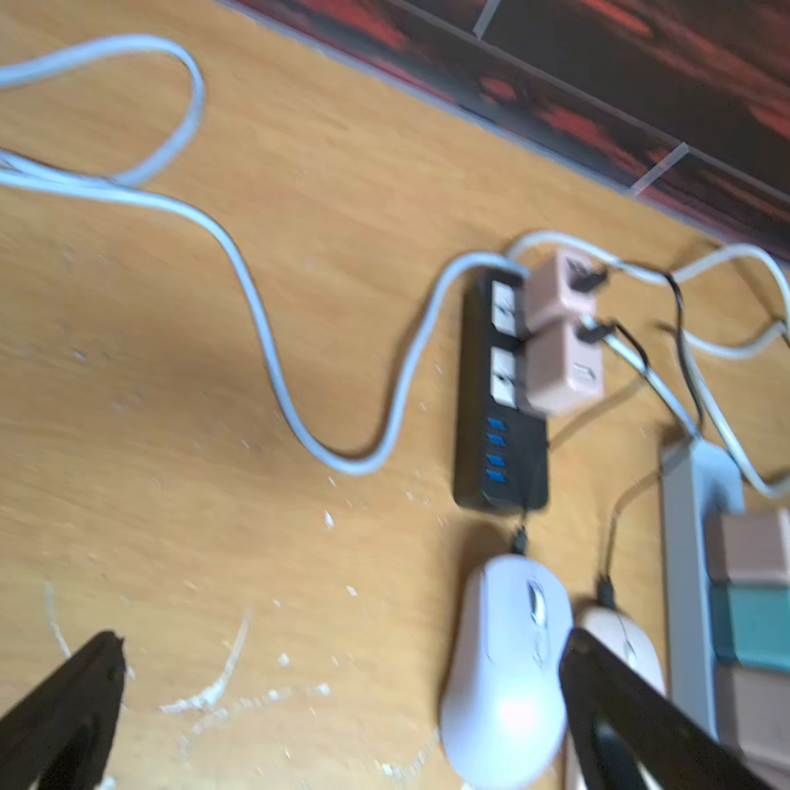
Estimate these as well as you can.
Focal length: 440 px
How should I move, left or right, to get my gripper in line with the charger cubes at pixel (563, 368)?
Right
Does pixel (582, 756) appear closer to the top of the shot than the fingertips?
No
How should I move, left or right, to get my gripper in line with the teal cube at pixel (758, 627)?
Right
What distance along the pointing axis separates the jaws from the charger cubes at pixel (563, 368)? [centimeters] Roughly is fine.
17 cm
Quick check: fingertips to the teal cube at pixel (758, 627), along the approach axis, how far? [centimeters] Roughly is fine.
11 cm
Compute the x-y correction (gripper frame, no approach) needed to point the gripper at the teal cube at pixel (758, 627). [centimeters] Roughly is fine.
Right: 24 cm; down: 13 cm
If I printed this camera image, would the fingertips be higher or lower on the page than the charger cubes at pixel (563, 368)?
Lower
